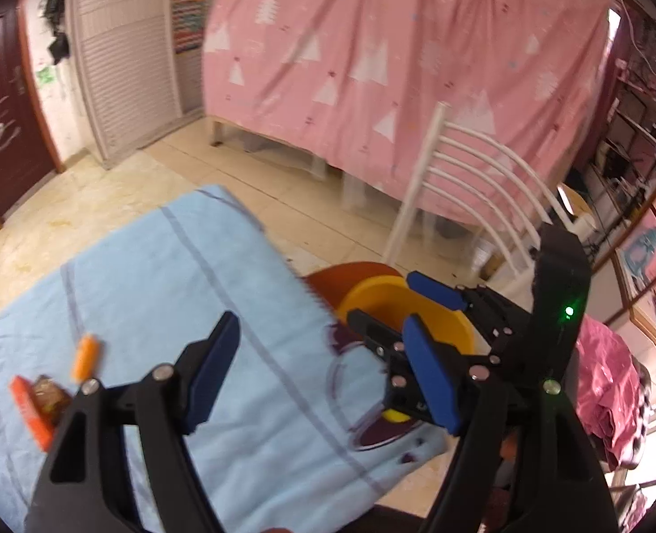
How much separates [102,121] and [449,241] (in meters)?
2.38

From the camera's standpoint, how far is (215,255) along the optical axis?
0.913ft

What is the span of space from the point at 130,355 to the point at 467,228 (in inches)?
52.58

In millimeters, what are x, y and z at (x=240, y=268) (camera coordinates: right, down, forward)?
(-89, 2, 273)

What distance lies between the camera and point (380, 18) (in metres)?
0.81

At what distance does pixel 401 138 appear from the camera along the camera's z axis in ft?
3.55

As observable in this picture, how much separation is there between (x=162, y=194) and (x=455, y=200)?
1552 mm

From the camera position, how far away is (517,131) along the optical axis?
835 millimetres

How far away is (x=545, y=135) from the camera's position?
0.75 metres

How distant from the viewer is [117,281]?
240 mm

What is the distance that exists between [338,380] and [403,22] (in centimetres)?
126.0

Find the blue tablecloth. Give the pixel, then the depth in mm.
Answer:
[146,290], 242 mm

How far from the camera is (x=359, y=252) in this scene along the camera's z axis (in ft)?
4.28

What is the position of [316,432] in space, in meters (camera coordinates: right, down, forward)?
(-0.008, 0.131, 0.190)

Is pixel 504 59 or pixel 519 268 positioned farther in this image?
pixel 504 59

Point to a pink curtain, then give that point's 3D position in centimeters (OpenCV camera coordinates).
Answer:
[406, 57], at (33.5, -85.2, 86.1)

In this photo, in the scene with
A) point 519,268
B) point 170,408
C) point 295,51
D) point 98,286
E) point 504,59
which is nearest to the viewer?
point 170,408

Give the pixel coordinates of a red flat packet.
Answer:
[30,409]

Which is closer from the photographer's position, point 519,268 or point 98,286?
point 98,286

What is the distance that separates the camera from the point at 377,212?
4.648 ft

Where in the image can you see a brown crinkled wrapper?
(50, 400)
